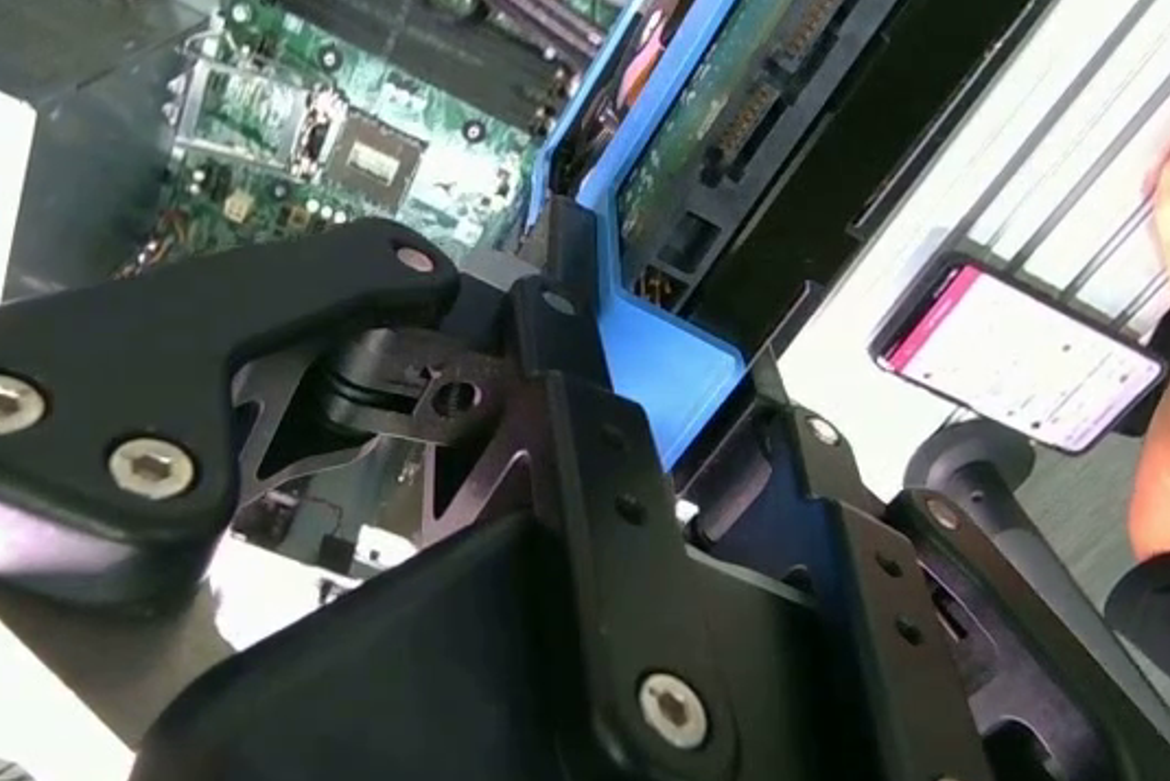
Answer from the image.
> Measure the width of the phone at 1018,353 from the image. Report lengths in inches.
2.9 in wide.
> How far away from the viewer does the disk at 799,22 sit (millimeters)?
120 mm.
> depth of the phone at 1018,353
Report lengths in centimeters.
It's 49.2 cm away.
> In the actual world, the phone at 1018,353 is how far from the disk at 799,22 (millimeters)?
I'd say 436 mm.
